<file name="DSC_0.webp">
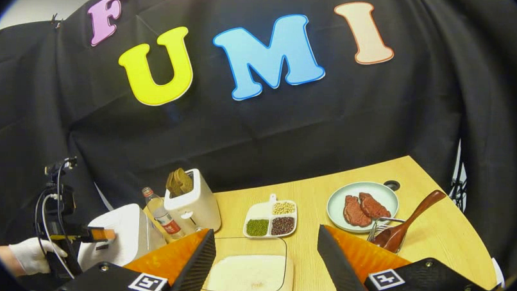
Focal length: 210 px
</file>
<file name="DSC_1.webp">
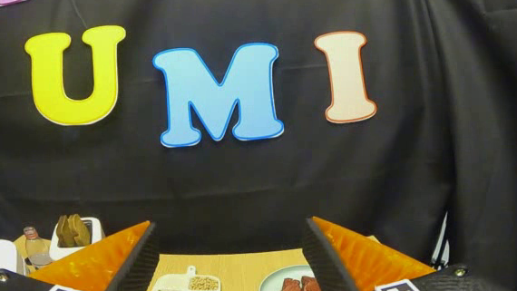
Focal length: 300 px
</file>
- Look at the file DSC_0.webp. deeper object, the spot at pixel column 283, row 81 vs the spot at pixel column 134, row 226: the spot at pixel column 283, row 81
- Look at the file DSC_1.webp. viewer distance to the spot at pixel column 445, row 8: 0.763 m
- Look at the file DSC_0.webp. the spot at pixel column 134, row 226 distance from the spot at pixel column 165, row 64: 0.632 m
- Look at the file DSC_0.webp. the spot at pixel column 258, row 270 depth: 0.393 m
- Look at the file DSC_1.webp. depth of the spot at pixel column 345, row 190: 0.896 m
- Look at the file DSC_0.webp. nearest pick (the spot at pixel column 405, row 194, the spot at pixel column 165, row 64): the spot at pixel column 405, row 194
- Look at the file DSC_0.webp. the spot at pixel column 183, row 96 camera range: 0.714 m
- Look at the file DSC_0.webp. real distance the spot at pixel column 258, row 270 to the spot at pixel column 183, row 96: 0.678 m
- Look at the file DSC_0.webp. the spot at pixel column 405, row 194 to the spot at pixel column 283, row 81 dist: 0.583 m
